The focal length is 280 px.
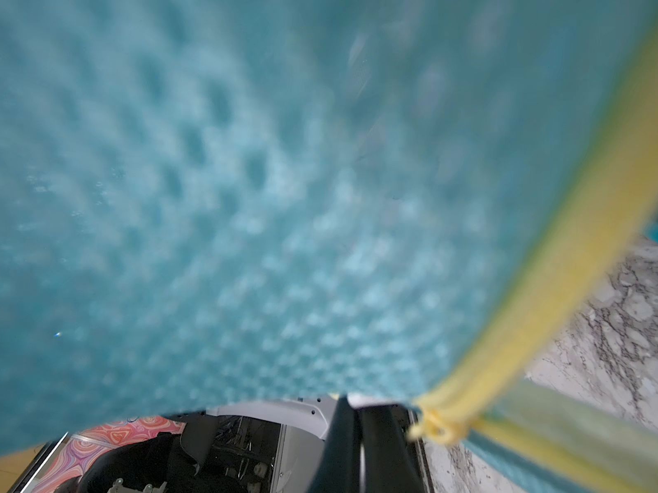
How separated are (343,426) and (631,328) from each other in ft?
1.313

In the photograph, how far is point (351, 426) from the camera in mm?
75

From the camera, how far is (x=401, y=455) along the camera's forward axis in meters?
0.065

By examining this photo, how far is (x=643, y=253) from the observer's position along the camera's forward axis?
11.87 inches

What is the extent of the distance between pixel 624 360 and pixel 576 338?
0.166ft

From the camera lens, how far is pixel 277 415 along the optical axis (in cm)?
42.1

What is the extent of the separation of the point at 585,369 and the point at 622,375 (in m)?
0.033

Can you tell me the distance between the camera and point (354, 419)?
0.077 metres

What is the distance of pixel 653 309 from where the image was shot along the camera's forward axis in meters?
0.273

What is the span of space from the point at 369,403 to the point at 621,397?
36.8 centimetres

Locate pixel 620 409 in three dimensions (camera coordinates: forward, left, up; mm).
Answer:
(262, -307, -160)

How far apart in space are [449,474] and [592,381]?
0.230 metres

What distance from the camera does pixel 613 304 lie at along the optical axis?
30.6 cm

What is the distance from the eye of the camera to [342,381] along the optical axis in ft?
0.262

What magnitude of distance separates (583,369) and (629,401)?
48 mm

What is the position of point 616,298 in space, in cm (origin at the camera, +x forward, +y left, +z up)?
(30.6, -35.3, -5.9)

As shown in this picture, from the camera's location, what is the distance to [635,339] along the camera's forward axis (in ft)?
0.903

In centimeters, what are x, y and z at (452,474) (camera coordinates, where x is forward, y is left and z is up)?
(38.6, -18.1, -30.8)
